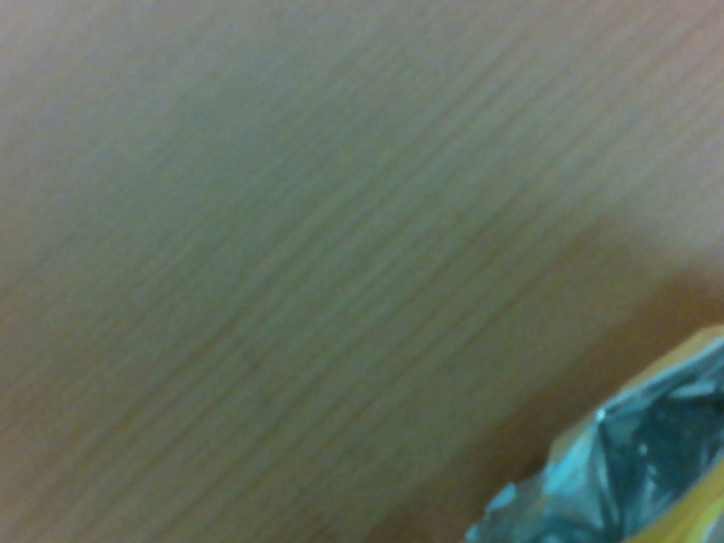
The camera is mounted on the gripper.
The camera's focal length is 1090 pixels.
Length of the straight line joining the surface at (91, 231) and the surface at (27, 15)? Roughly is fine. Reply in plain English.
Roughly 1 in in a straight line.

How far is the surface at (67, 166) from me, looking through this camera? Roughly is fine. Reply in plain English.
Looks like 5 in.

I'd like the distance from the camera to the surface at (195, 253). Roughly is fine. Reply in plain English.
Looks like 5 in.

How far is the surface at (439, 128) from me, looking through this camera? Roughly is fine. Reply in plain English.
Somewhere near 5 in.

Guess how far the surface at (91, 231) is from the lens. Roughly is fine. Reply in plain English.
About 5 in from the camera.

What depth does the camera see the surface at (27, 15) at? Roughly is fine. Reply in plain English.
5 in or so.

